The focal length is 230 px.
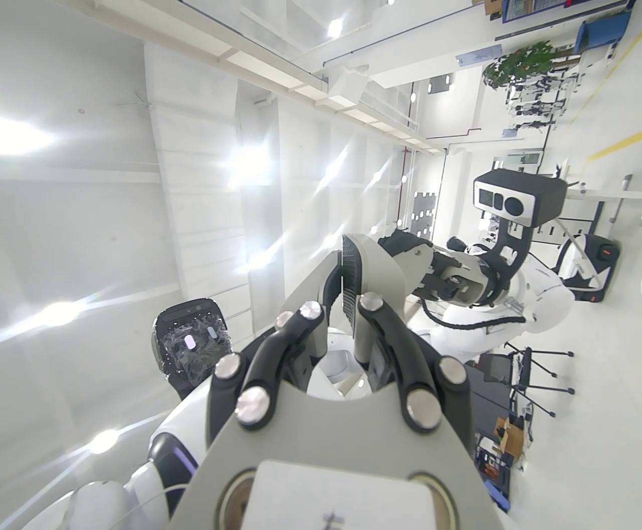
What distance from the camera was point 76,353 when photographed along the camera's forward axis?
3335mm

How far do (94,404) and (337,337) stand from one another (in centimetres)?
534.4

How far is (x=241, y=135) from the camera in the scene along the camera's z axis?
4681 millimetres

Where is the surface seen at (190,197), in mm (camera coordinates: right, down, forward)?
(-2830, -948, 4213)

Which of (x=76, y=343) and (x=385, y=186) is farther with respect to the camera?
(x=385, y=186)

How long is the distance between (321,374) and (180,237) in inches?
188.70

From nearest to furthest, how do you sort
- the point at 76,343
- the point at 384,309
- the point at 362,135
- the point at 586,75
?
1. the point at 384,309
2. the point at 76,343
3. the point at 586,75
4. the point at 362,135

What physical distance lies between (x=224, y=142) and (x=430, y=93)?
676.2 cm

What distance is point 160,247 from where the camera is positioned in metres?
4.051

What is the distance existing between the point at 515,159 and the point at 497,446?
669.7 centimetres

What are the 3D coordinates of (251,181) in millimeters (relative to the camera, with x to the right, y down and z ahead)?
(-1953, -1443, 4889)

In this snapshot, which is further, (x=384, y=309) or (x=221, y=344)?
(x=221, y=344)

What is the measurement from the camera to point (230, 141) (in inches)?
177.99

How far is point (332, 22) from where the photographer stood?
491.3 cm

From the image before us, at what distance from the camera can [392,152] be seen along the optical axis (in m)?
7.572

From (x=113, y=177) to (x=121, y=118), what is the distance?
937 mm

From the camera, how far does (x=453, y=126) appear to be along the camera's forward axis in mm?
7197

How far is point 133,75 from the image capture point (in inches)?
138.33

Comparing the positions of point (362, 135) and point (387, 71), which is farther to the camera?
point (362, 135)

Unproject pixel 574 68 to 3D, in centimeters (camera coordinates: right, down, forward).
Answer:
(429.0, -328.2, 407.4)

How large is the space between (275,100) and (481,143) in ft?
19.993

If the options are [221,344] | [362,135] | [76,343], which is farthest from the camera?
[362,135]

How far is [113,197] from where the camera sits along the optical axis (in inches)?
140.84
